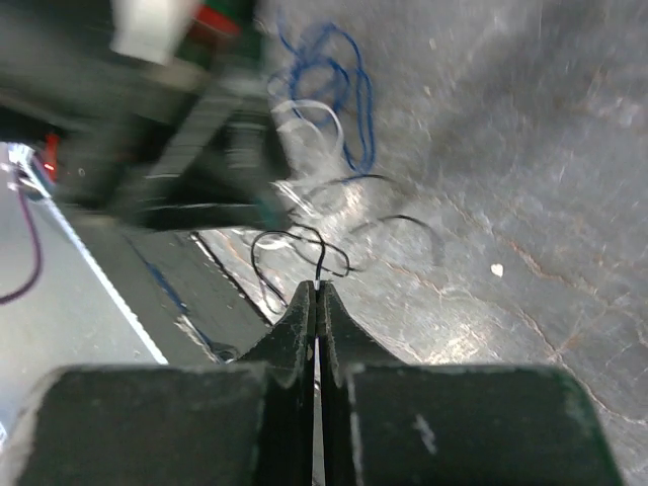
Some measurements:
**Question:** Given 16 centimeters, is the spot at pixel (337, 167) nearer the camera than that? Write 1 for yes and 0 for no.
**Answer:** 0

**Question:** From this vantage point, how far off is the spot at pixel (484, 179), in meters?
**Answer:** 0.225 meters

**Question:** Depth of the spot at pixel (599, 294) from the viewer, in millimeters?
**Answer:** 206 millimeters

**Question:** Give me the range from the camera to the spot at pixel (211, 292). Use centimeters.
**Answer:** 33.3 centimeters

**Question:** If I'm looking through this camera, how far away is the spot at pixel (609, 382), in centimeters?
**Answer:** 20.9 centimeters

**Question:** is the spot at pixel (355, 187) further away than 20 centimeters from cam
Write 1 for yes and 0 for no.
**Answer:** 1

